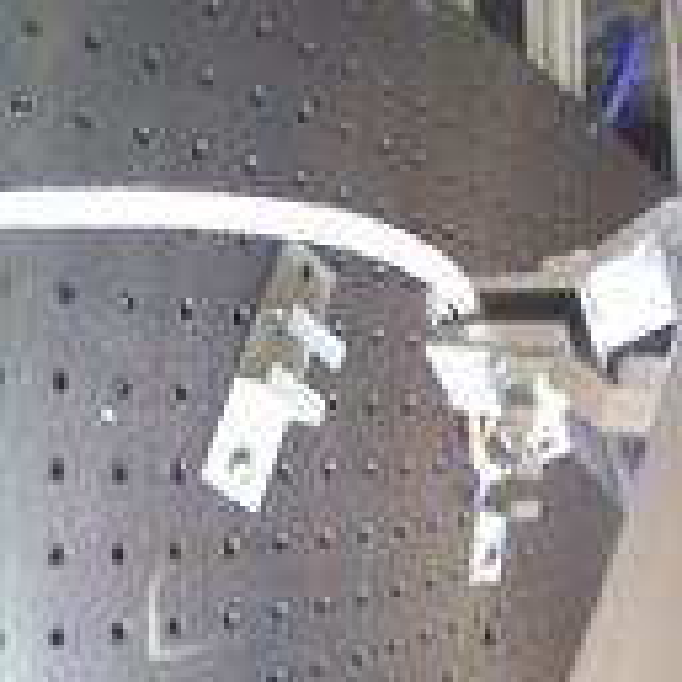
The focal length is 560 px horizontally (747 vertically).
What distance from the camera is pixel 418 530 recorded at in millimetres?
295

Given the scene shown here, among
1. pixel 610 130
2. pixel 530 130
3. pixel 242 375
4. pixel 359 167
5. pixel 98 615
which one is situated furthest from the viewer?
pixel 610 130

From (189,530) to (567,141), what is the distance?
0.345 metres

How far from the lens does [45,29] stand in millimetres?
181

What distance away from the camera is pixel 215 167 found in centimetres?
22.5

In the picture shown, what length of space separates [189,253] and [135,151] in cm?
3.7

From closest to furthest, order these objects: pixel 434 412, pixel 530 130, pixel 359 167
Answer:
pixel 359 167, pixel 434 412, pixel 530 130

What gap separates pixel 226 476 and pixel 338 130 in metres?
0.133

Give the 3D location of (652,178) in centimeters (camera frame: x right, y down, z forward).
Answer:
(32.6, -12.5, 50.8)

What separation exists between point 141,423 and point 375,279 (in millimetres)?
127

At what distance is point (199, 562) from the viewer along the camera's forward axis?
22.1 cm

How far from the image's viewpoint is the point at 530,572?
363 mm

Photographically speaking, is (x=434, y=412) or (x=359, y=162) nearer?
(x=359, y=162)

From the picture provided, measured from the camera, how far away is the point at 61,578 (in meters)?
0.186

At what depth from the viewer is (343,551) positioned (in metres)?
0.265

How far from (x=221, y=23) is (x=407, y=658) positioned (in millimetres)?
261

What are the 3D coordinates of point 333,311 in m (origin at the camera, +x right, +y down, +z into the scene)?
(-0.001, -0.010, 0.261)

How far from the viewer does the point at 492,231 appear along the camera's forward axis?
1.102 feet

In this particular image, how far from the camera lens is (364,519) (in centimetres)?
27.3

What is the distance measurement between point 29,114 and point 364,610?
9.02 inches

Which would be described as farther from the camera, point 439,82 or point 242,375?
point 439,82

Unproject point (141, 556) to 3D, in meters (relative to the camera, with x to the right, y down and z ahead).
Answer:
(-0.077, 0.064, 0.205)

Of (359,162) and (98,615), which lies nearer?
(98,615)
